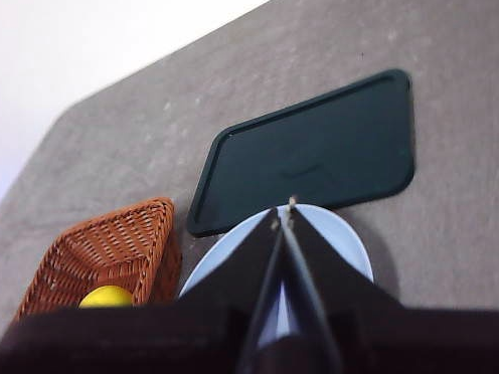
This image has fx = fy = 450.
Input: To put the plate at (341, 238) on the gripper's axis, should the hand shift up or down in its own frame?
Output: down
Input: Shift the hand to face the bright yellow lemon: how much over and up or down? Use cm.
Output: left 17.1 centimetres, then down 23.8 centimetres
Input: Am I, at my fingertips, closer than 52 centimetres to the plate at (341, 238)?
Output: yes
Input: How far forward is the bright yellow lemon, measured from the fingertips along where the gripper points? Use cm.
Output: 25.2 centimetres
